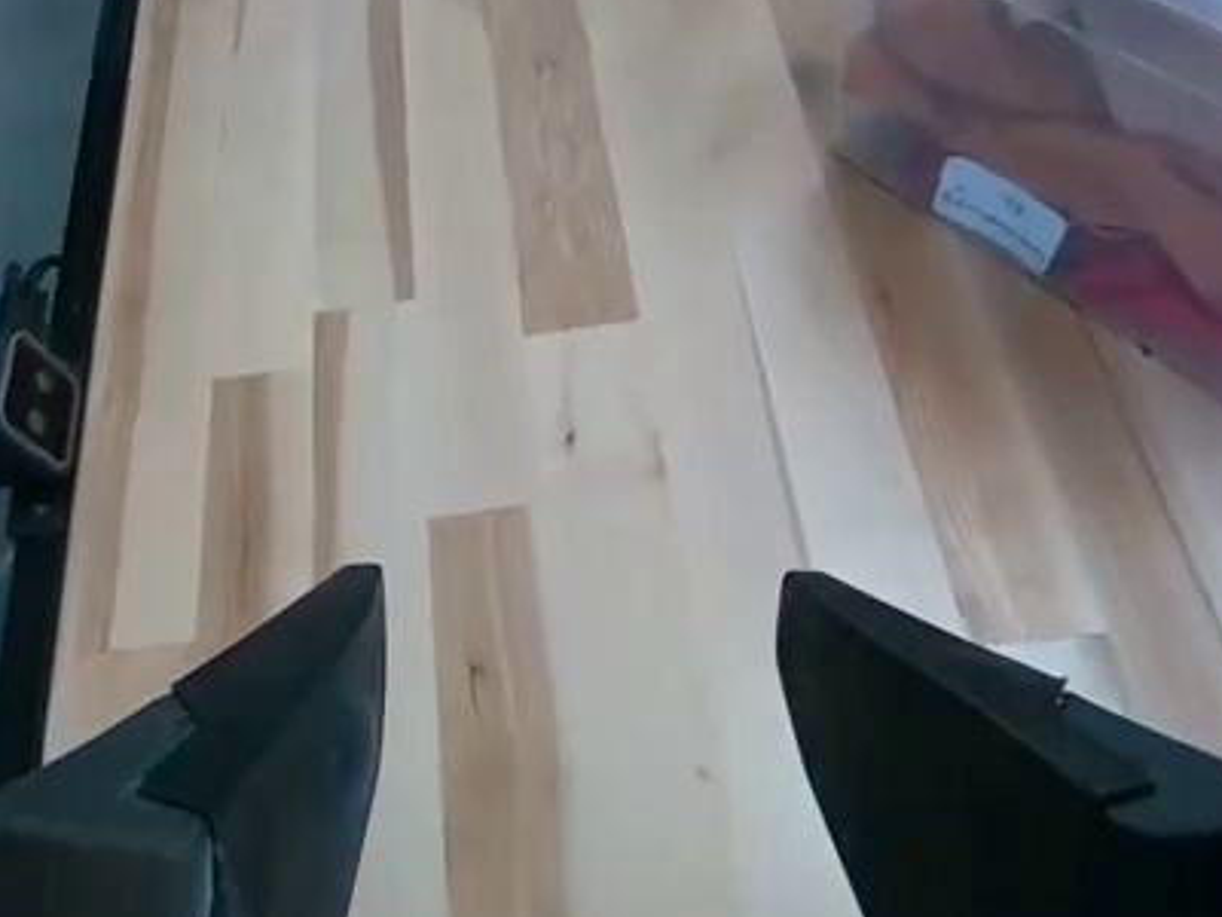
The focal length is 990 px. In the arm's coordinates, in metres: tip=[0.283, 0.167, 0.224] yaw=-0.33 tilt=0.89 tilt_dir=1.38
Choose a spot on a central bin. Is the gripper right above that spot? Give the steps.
Central bin: at (1156, 163)
Going straight down, the gripper lands at: (652, 868)
Offset right in the image ≈ 0.174 m
Offset up in the image ≈ 0.191 m
Image right, in the arm's axes = (cos(yaw), sin(yaw)) = (cos(-0.33), sin(-0.33)) = (0.946, -0.324)
Image up, in the arm's axes = (-sin(yaw), cos(yaw)) = (0.324, 0.946)
Move = offset right × image right + offset up × image up = 0.174 × (0.946, -0.324) + 0.191 × (0.324, 0.946) = (0.226, 0.124) m
New position = tip + move = (0.283, 0.167) + (0.226, 0.124) = (0.509, 0.291) m
Distance to move = √(0.226² + 0.124²) = 0.258 m
Lined up (within 0.02 m)? 0.258 ≥ 0.02, so no
